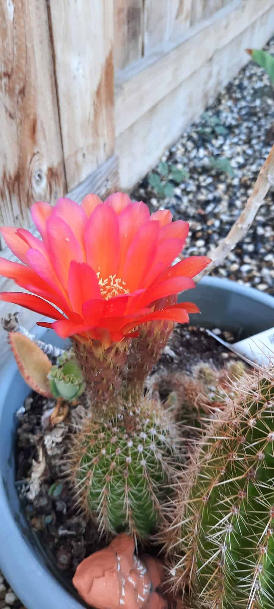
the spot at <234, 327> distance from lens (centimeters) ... 52.7
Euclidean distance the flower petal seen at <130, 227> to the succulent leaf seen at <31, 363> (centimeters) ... 15.6
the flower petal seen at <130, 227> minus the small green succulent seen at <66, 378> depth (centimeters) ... -9.9
